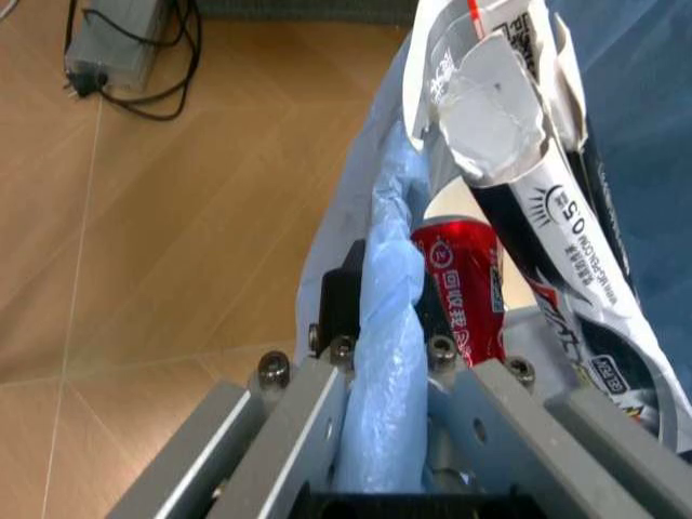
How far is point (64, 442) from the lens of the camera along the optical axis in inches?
20.18

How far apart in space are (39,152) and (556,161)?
2.833ft

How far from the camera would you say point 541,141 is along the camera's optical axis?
0.239ft

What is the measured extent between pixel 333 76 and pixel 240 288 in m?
0.434

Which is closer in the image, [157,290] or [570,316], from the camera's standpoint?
[570,316]

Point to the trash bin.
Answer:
(384, 357)

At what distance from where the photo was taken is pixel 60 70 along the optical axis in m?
0.720

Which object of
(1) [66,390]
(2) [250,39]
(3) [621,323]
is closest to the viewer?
(3) [621,323]

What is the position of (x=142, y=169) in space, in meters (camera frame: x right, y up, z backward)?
(-0.392, 0.133, -0.672)

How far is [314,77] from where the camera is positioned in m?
0.804

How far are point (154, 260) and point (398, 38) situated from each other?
68.8 cm

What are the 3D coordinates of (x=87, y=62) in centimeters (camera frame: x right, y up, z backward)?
(-51.1, 29.4, -68.6)

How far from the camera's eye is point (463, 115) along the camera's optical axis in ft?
0.261

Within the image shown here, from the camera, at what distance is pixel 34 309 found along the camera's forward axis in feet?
1.853

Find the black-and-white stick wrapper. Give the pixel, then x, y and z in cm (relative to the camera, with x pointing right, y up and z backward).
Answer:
(562, 216), at (5.0, 0.8, -8.0)

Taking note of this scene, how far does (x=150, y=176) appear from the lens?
0.669 metres

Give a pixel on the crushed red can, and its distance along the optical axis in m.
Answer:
(466, 285), 0.138 m

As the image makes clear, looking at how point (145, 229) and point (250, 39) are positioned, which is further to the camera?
point (250, 39)

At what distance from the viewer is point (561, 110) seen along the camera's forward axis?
0.239 ft

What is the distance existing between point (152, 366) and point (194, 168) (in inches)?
11.48
